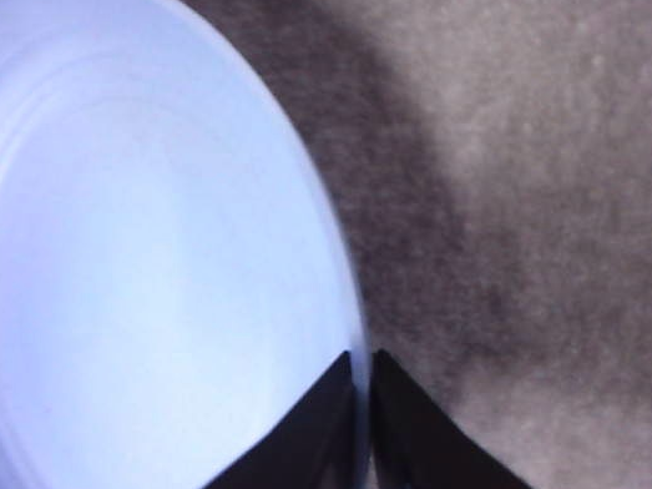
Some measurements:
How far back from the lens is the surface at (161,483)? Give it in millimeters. Estimated at 164 mm.
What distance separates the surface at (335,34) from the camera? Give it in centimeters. Looks like 13.6 cm.
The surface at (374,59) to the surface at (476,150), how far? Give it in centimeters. Looks like 3.3 cm.
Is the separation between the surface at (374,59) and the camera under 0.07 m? nope
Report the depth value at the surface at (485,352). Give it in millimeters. Around 125 mm.
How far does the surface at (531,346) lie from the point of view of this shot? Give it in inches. Looks like 4.7 in.
